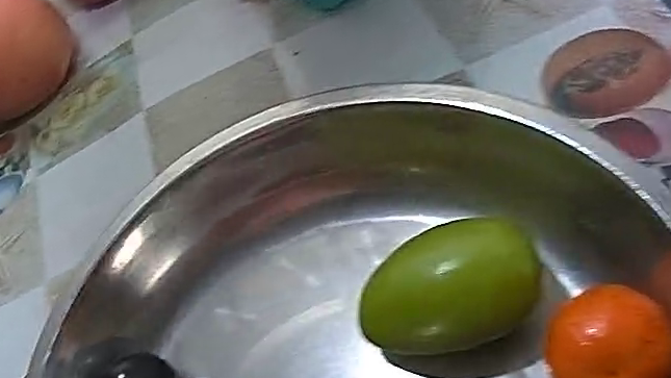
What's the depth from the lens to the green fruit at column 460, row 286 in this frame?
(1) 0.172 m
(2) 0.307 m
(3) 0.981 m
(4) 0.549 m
1
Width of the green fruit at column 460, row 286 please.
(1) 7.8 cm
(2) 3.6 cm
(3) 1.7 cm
2
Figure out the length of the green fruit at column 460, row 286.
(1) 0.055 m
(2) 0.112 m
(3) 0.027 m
1
